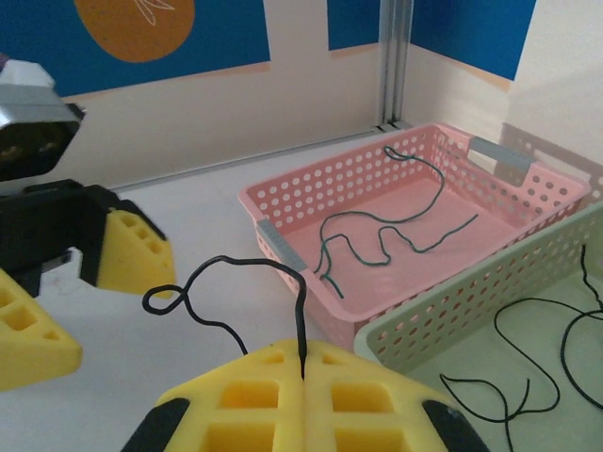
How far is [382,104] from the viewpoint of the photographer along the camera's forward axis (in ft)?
2.42

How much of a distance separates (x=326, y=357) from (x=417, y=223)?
0.40 meters

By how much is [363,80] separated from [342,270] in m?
0.46

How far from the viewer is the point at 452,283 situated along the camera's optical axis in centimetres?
27.0

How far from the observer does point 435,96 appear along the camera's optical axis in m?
0.62

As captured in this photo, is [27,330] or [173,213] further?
[173,213]

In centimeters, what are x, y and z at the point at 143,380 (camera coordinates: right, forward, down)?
(-13.6, 32.0, 13.5)

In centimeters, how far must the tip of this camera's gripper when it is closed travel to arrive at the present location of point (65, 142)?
17.8

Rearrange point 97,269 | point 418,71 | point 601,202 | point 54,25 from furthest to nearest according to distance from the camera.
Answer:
point 418,71 > point 54,25 > point 601,202 > point 97,269

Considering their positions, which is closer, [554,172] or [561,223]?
[561,223]

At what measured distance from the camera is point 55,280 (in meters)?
0.43

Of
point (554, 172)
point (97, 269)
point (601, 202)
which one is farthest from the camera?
point (554, 172)

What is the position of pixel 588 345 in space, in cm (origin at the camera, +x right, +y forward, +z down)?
(24.1, 30.7, 10.0)

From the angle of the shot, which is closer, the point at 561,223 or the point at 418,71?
the point at 561,223

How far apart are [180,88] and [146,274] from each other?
472 mm

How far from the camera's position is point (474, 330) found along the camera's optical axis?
0.32m

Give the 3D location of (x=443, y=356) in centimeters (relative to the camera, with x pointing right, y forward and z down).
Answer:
(12.1, 31.0, 11.0)

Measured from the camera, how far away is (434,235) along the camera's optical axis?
431 mm

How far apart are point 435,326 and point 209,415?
26.3 cm

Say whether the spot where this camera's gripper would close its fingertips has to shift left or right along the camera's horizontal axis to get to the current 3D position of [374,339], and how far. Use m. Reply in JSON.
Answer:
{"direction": "right", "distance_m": 0.050}

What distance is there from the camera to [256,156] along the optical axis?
0.67 metres

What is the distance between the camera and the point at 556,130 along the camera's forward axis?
1.406ft

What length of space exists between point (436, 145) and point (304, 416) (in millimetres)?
491

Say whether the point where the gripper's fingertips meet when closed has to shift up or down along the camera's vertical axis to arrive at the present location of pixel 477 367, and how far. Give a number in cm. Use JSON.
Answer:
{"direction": "down", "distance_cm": 8.2}

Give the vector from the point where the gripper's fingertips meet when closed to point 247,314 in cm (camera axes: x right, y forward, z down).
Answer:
(-5.3, 27.4, 5.5)

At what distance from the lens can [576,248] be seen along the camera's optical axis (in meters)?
0.34

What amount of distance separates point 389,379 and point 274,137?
683mm
